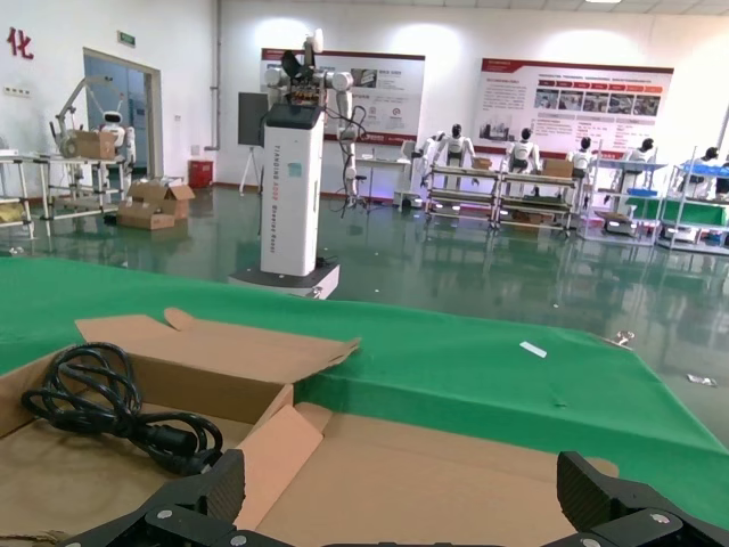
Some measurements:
What's the depth of the surface at (54, 124) in this frame? Answer: 4.84 meters
What's the depth of the surface at (162, 261) in this frame? Answer: 3.75 meters
What's the depth of the surface at (578, 236) in this frame? Answer: 5.63 meters
What's the depth of the surface at (628, 492) in this frame? Answer: 0.12 meters
What's the depth of the surface at (211, 189) in this frame? Answer: 7.02 meters
